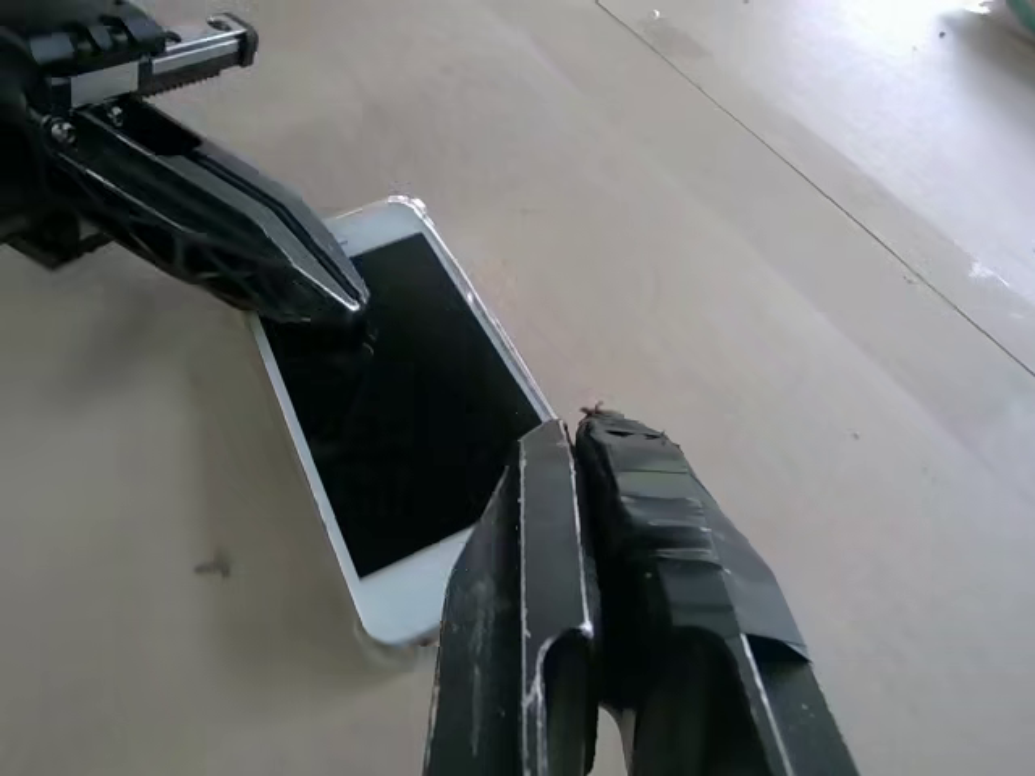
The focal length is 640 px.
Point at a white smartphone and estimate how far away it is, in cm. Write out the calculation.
Pixel: (405, 427)
Endpoints: (299, 458), (528, 372)
Size in pixels = √((528 - 299)² + (458 - 372)²) = 245 px
Real size ≈ 5.8 cm
Distance = focal length · real size / size in pixels = 640 · 5.8 / 245 = 15.2 cm
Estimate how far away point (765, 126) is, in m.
0.23
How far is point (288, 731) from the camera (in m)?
0.12
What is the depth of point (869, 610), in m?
0.13
